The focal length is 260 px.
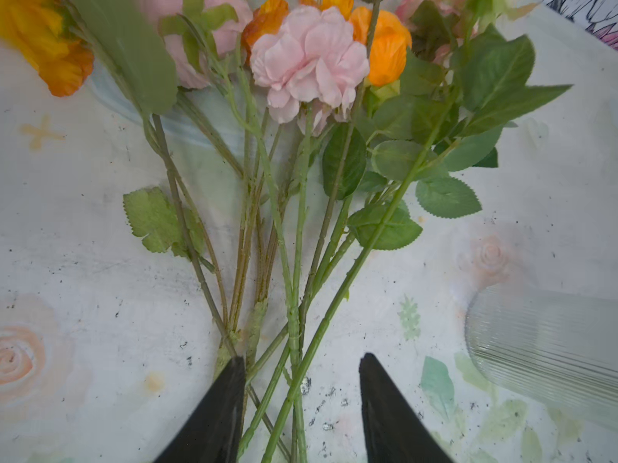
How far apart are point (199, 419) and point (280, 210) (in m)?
0.147

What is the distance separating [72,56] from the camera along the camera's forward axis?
0.165 m

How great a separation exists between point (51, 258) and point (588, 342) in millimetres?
346

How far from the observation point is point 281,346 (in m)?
0.197

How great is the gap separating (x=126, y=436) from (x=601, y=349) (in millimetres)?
300

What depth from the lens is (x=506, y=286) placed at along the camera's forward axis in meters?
0.246

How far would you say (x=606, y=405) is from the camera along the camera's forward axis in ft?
0.539

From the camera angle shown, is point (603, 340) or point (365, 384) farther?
point (603, 340)

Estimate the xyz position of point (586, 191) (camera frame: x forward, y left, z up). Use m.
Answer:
(0.315, -0.331, 0.045)

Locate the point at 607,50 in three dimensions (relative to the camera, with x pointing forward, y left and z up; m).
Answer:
(0.359, -0.411, 0.233)

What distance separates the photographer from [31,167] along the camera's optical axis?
0.164 metres

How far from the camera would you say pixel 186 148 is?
191mm

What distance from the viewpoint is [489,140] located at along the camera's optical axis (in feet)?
0.557

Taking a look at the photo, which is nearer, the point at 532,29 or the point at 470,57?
the point at 470,57

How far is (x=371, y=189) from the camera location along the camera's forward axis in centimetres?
19.5

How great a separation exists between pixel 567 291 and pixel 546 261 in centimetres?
4.1

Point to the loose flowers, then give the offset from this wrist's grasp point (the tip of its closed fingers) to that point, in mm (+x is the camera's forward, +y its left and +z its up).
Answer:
(308, 60), offset (56, -2, 143)

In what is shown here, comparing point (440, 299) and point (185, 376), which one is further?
point (440, 299)
